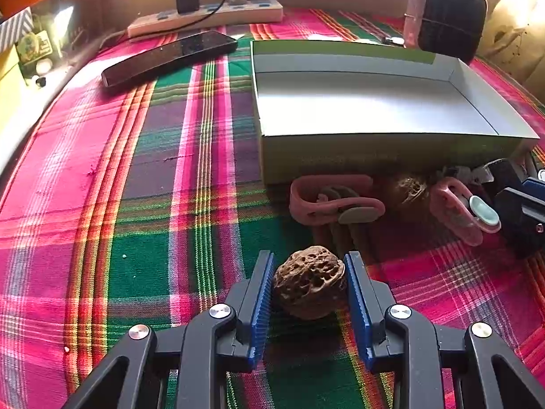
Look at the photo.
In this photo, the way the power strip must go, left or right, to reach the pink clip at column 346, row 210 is right.
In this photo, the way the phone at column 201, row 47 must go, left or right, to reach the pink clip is right.
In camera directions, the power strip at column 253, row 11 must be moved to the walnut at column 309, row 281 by 0.085m to the right, 0.311m down and 0.251m back.
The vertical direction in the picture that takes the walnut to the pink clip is up.
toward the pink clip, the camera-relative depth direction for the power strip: closer
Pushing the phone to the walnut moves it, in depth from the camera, closer
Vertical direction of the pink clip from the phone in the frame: down
